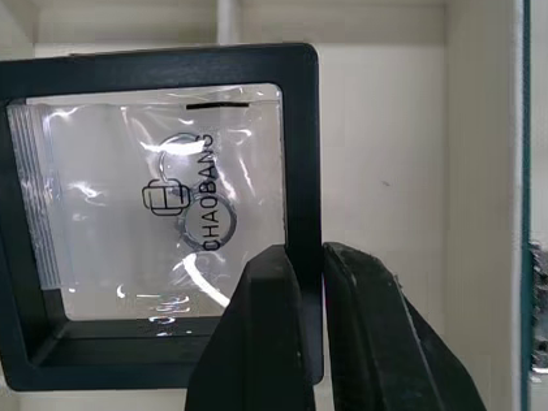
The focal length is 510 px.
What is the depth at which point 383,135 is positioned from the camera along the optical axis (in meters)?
0.192

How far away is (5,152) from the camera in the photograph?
3.94 inches

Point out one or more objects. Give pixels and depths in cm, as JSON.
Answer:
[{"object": "display case", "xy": [151, 210], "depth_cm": 10.6}]

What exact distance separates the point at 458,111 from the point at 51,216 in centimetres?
13.5

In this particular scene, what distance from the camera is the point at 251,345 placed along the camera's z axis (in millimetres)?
67

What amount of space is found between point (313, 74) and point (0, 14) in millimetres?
130

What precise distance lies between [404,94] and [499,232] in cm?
7.0

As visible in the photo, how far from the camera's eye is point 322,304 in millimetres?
103

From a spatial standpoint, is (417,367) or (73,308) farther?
(73,308)

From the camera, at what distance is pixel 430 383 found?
0.063 m

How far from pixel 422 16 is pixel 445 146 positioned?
49 mm

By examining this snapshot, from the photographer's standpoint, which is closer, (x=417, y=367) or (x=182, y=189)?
(x=417, y=367)

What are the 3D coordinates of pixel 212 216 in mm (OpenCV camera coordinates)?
(-13, 2, 106)

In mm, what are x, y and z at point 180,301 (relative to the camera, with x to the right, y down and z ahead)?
(-21, 21, 112)

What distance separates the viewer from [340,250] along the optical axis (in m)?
0.094

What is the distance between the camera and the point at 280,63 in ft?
0.308

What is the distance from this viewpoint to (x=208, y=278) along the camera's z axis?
0.110 metres

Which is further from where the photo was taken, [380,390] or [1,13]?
[1,13]
